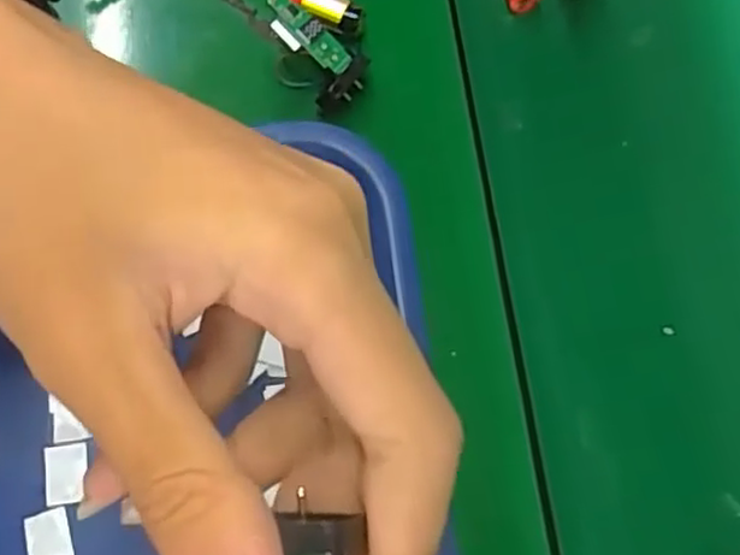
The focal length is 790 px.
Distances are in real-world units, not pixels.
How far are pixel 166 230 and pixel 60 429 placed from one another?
0.594 ft

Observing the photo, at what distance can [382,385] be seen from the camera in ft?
0.460

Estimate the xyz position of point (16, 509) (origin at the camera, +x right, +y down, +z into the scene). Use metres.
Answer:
(-0.128, 0.083, 0.282)

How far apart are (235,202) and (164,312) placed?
27 mm

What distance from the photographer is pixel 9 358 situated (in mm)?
290

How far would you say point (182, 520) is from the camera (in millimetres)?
135

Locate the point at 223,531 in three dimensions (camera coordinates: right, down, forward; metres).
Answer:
(-0.025, 0.041, 0.135)

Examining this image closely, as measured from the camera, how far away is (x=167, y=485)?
135mm

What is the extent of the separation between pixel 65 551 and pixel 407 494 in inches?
7.47

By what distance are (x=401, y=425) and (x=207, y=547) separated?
0.124 feet

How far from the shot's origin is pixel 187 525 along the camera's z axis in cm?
13.5

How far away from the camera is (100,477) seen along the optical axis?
18.1 cm

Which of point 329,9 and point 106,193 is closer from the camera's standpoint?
point 106,193

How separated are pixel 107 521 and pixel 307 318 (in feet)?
0.627

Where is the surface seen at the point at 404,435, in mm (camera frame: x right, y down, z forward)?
(5, 26, 142)

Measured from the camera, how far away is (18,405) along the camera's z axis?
28.9cm

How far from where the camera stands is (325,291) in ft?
0.441

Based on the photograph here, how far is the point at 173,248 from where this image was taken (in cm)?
13.8

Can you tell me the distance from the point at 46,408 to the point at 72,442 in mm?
16
